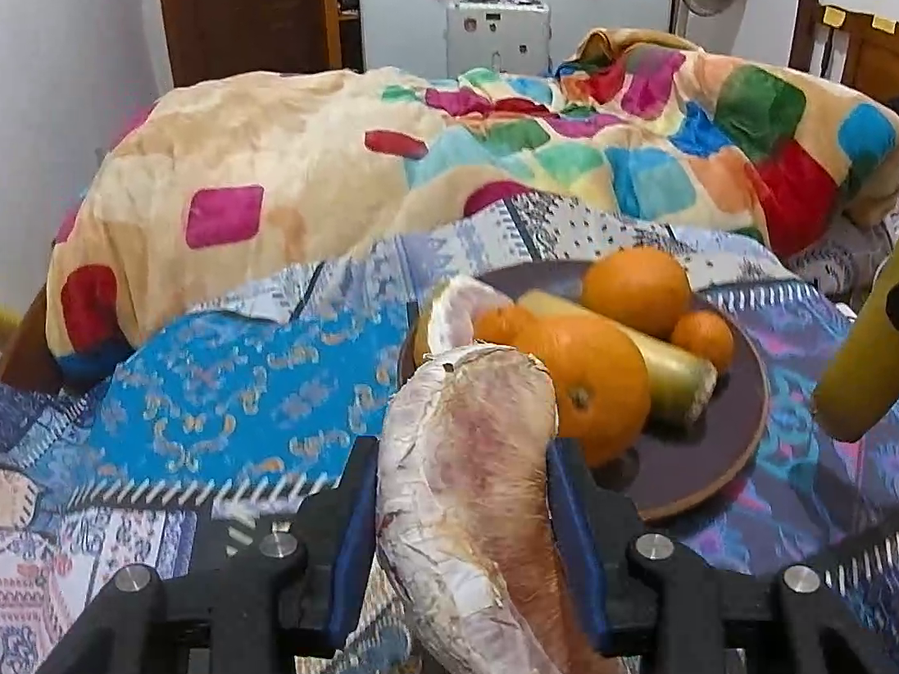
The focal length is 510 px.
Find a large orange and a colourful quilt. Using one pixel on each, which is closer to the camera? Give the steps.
Large orange: at (597, 369), depth ≈ 18.7 cm
Colourful quilt: at (246, 177), depth ≈ 53.4 cm
Comparison: 18.7 < 53.4
Closer: large orange
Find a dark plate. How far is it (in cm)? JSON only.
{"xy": [669, 473], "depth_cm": 20.7}
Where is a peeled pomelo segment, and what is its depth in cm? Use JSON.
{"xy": [465, 539], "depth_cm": 9.0}
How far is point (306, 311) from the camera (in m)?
0.440
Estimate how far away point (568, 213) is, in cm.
47.3
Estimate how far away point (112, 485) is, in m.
0.211
